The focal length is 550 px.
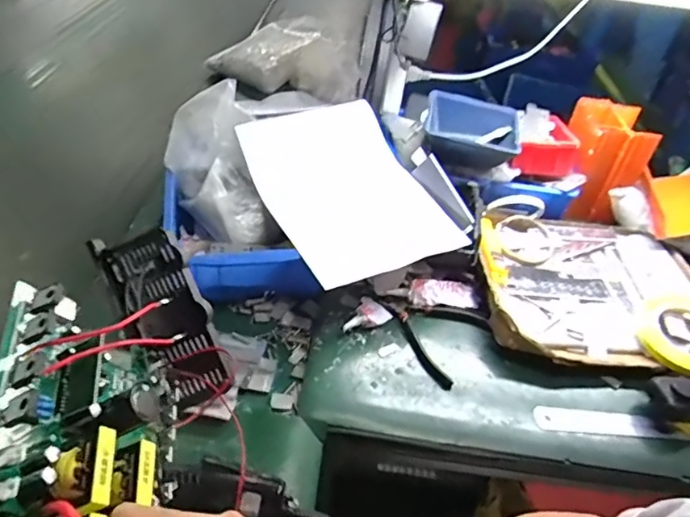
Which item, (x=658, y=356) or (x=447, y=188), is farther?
(x=447, y=188)

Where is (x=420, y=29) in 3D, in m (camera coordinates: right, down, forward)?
(0.106, -0.325, 0.766)

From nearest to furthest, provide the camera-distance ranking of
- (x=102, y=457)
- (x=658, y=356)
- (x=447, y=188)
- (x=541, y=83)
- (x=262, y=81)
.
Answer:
(x=102, y=457), (x=658, y=356), (x=447, y=188), (x=262, y=81), (x=541, y=83)

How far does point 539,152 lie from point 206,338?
58.6 centimetres

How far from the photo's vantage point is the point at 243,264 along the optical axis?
0.637 metres

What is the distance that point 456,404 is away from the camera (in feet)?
1.993

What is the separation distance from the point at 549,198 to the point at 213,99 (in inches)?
19.63

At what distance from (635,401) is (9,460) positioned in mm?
619

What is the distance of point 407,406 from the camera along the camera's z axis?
0.600 metres

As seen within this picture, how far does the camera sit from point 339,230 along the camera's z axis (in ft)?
2.731

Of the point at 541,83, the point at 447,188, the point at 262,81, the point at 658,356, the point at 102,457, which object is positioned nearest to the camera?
the point at 102,457

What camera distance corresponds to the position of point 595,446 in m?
0.577

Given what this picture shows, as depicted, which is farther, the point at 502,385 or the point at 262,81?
the point at 262,81

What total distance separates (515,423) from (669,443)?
16.4cm

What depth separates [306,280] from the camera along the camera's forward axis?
2.117 feet

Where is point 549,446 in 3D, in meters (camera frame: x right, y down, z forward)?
(0.213, 0.195, 0.577)

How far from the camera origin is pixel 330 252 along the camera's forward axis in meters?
0.834

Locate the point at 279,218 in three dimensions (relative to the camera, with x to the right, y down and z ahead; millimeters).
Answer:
(-102, -62, 850)

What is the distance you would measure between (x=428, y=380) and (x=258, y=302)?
22.6 centimetres

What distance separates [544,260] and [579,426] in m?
0.249

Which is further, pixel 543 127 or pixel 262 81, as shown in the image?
pixel 262 81

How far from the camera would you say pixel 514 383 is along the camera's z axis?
2.085 ft

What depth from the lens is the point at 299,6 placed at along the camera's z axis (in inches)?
72.74
